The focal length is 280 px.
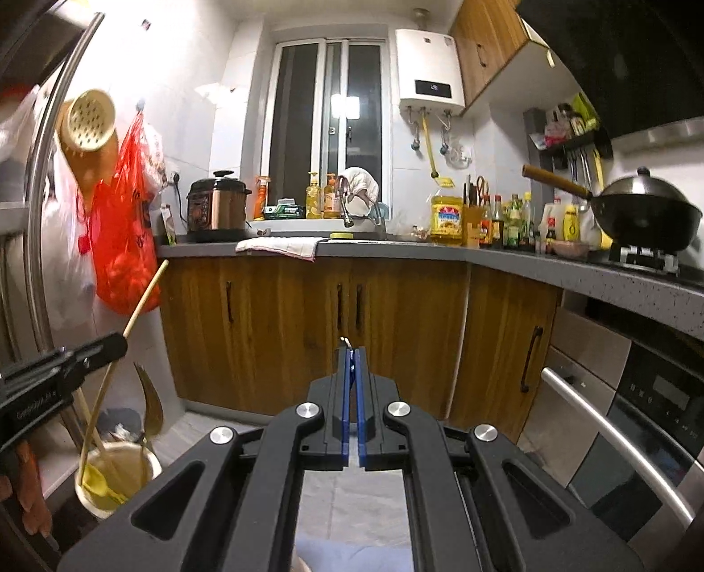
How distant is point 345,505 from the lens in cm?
69.3

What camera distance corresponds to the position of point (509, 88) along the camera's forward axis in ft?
2.738

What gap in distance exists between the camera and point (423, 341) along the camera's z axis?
3.083 ft

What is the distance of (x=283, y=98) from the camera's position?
1452 mm

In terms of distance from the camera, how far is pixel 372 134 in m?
1.516

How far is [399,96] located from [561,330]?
1303mm

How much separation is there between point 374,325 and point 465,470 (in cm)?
87.8

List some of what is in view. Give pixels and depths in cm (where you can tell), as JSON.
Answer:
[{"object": "steel handle", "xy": [621, 435]}, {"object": "red bag", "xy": [126, 246], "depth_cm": 64.0}, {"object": "chopstick", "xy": [138, 309]}]

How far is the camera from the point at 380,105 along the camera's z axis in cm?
147.6

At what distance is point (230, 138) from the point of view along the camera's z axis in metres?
1.239

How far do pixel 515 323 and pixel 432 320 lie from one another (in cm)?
37.6

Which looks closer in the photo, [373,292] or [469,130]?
[373,292]

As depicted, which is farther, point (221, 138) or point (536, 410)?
point (221, 138)

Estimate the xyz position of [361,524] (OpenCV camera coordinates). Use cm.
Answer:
(3.1, 74.5, 61.5)

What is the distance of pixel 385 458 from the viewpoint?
0.065 metres

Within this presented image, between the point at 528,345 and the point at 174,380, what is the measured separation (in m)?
1.359

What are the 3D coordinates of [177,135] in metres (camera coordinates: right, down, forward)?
(-0.810, -0.706, 0.945)

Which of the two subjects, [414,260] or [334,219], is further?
[334,219]
